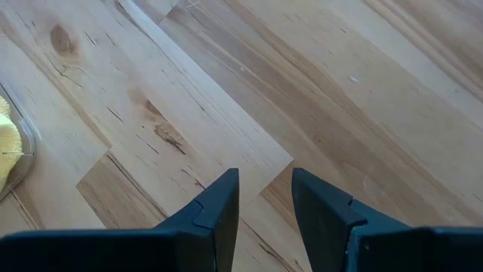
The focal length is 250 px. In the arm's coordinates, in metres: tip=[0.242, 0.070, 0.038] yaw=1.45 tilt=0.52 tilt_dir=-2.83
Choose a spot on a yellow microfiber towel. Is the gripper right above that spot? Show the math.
Yellow microfiber towel: at (10, 140)
Where the gripper would land: (281, 173)
Gap right in the image ≈ -0.195 m
Gap up in the image ≈ 0.024 m
Image right, in the arm's axes = (cos(yaw), sin(yaw)) = (cos(1.45), sin(1.45)) = (0.121, 0.993)
Image up, in the arm's axes = (-sin(yaw), cos(yaw)) = (-0.993, 0.121)
Move = gap right × image right + gap up × image up = -0.195 × (0.121, 0.993) + 0.024 × (-0.993, 0.121) = (-0.047, -0.191) m
Target = tip + move = (0.242, 0.070) + (-0.047, -0.191) = (0.195, -0.121) m
Length of the move = √((-0.047)² + (-0.191)²) = 0.197 m
Lined up (within 0.02 m)? 0.197 ≥ 0.02, so no
